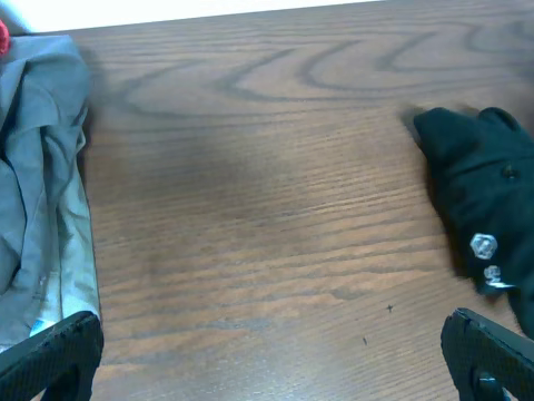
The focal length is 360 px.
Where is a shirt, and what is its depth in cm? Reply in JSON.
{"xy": [527, 223], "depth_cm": 29.1}
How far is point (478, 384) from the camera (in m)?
0.083
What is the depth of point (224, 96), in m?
0.387
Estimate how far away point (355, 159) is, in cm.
38.3
